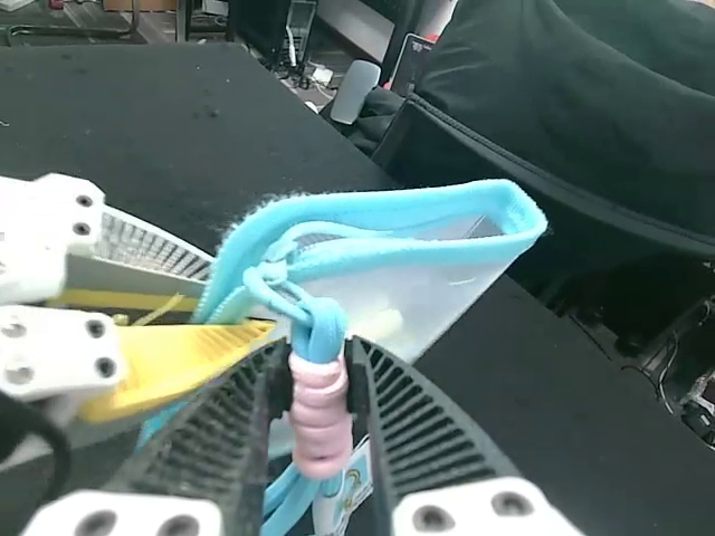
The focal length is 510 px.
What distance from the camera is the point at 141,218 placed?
0.410 metres

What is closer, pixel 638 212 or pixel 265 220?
pixel 265 220

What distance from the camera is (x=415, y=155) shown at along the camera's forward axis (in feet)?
1.961

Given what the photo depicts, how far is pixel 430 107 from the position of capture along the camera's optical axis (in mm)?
557

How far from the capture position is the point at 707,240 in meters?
0.565

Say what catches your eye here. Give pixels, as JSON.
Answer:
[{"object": "pouch", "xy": [413, 268]}]

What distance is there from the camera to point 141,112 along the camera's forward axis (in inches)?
19.76

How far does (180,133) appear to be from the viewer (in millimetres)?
499

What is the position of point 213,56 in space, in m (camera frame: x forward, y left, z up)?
(0.619, 0.168, 0.253)

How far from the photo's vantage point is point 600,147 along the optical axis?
539 mm

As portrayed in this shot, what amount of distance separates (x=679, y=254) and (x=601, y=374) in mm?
209

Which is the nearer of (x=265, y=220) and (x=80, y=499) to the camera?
(x=80, y=499)

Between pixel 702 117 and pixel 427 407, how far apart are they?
0.553 m

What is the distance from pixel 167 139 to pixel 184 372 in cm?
40.7

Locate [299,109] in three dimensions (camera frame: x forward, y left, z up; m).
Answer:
(0.599, 0.062, 0.182)

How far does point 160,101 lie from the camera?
0.525 m

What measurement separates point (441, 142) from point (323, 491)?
477mm

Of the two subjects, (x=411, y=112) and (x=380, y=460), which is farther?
(x=411, y=112)
